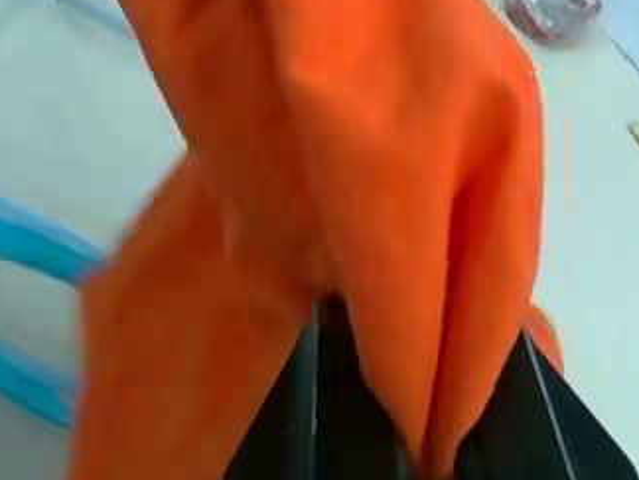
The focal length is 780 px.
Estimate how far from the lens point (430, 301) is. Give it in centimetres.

6.6 centimeters

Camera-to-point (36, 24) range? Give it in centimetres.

33.3 centimeters

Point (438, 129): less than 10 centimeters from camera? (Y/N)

Y

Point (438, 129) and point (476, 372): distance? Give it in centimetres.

2.2 centimeters

